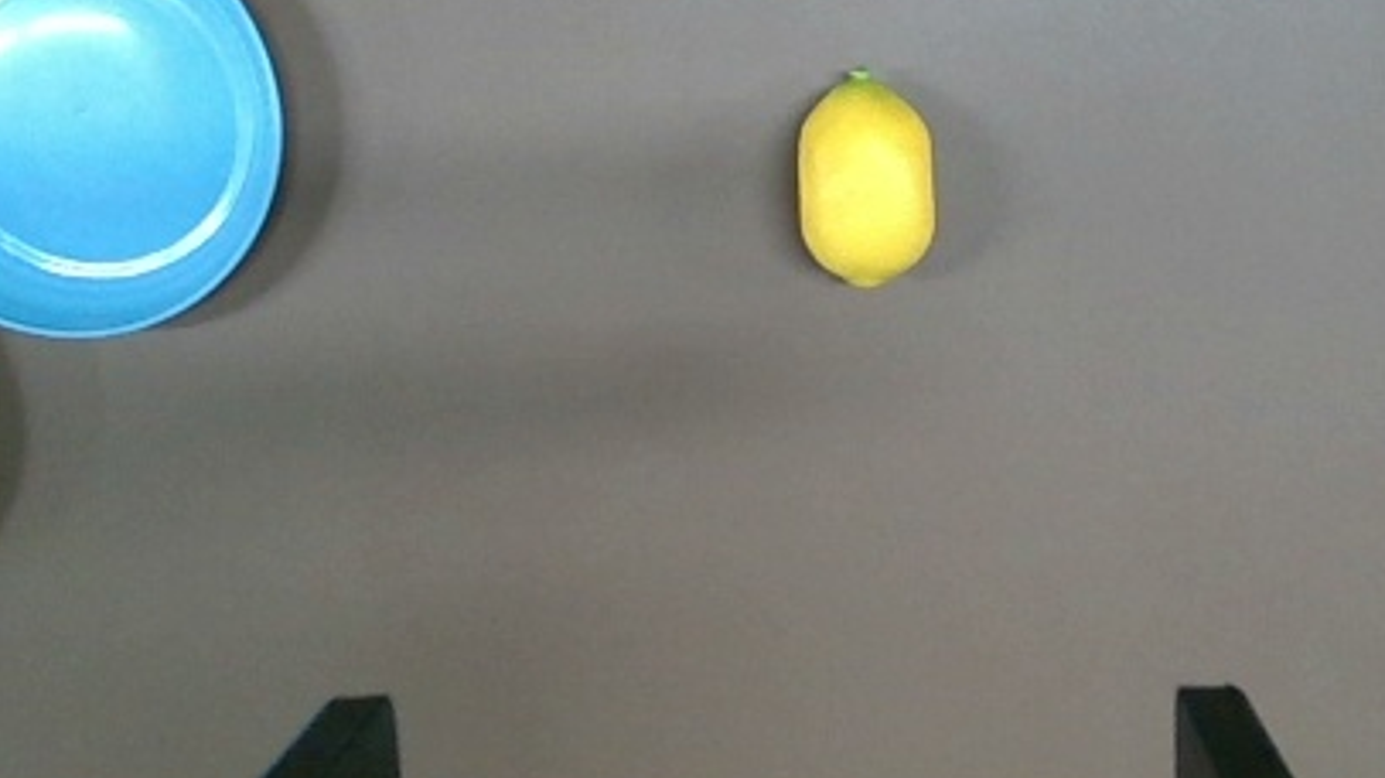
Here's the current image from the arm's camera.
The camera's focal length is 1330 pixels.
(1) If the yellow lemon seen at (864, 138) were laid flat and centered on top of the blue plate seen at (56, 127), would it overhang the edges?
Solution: No
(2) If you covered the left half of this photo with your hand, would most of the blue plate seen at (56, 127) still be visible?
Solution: No
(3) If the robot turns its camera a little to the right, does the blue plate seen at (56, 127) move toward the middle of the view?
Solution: No
